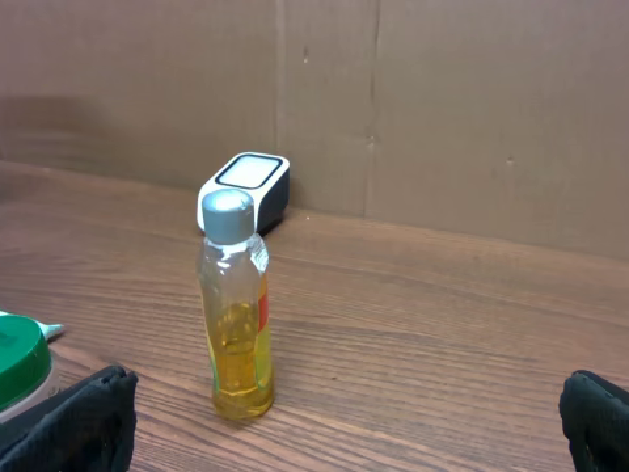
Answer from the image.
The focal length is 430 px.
**A scan reads the image's pixels row by row starting from the bottom. Which does it reach first, the green-lidded jar or the silver cap located at (227,203)?**
the green-lidded jar

**If the camera pans right, does the green-lidded jar leave the frame later or earlier than whatever is at the centre right now?**
earlier

**From the camera's view, if a tape measure were pulled out from the silver cap located at (227,203) to reach the gripper, which way would it extend, right or left?**
right

**Which way should the green-lidded jar slide to get farther from the centre of the photo, right or left?**
left

